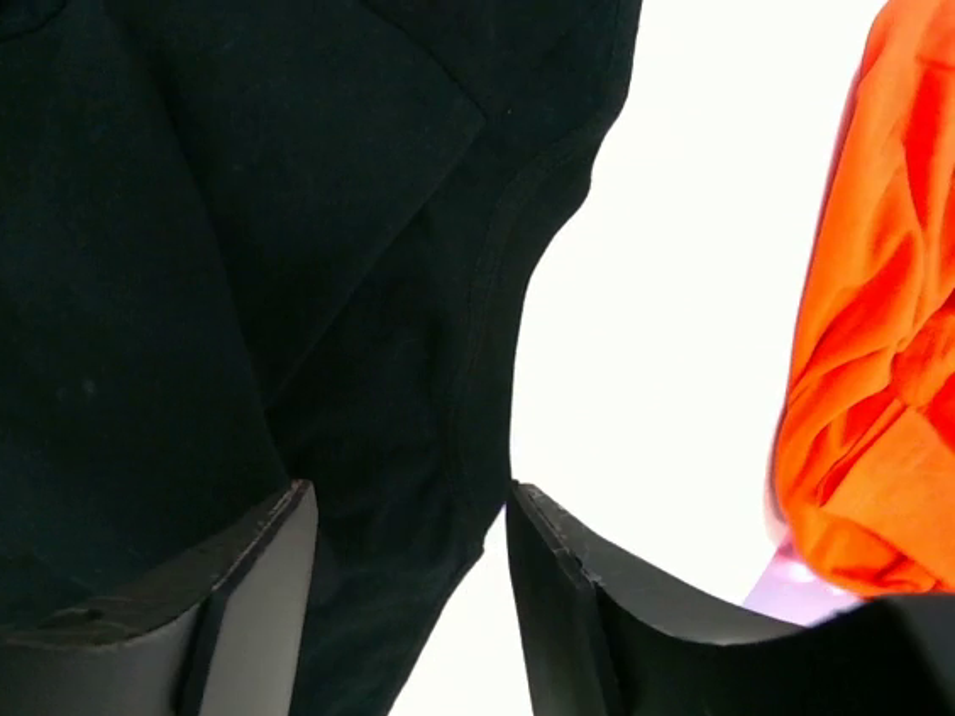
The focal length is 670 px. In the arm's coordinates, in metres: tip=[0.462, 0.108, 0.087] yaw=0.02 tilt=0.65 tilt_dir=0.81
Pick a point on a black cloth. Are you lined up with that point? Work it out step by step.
Black cloth: at (207, 249)
Where the gripper would land if lowered straight down: (300, 388)
Error right in the picture ≈ -0.024 m
Error up in the picture ≈ 0.046 m
Picture right, in the arm's axes = (cos(yaw), sin(yaw)) = (cos(0.02), sin(0.02)) = (1.000, 0.020)
Picture up, in the arm's axes = (-sin(yaw), cos(yaw)) = (-0.020, 1.000)
Move = error right × picture right + error up × picture up = -0.024 × (1.000, 0.020) + 0.046 × (-0.020, 1.000) = (-0.025, 0.046) m
Goal = tip + move = (0.462, 0.108) + (-0.025, 0.046) = (0.437, 0.154) m
Length of the move = √((-0.025)² + 0.046²) = 0.052 m
Lined up (within 0.02 m)? 0.052 ≥ 0.02, so no
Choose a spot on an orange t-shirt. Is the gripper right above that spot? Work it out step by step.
Orange t-shirt: at (866, 439)
Where the gripper would land if lowered straight down: (300, 388)
Error right in the picture ≈ 0.274 m
Error up in the picture ≈ -0.071 m
Picture right, in the arm's axes = (cos(yaw), sin(yaw)) = (cos(0.02), sin(0.02)) = (1.000, 0.020)
Picture up, in the arm's axes = (-sin(yaw), cos(yaw)) = (-0.020, 1.000)
Move = error right × picture right + error up × picture up = 0.274 × (1.000, 0.020) + (-0.071) × (-0.020, 1.000) = (0.275, -0.066) m
Goal = tip + move = (0.462, 0.108) + (0.275, -0.066) = (0.737, 0.042) m
Length of the move = √(0.275² + (-0.066)²) = 0.283 m
Lined up (within 0.02 m)? 0.283 ≥ 0.02, so no
